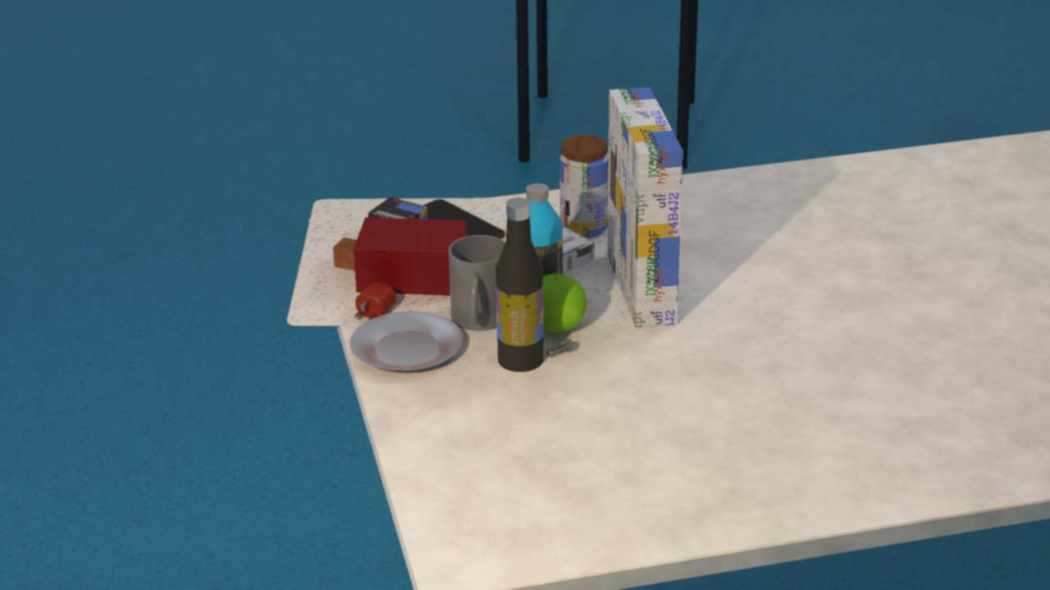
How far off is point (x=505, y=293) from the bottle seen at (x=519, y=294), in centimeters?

2 centimetres

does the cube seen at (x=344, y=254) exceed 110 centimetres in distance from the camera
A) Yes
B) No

A

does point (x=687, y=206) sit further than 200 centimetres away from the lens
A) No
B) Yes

B

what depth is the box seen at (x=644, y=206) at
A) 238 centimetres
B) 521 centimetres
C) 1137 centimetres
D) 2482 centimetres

A

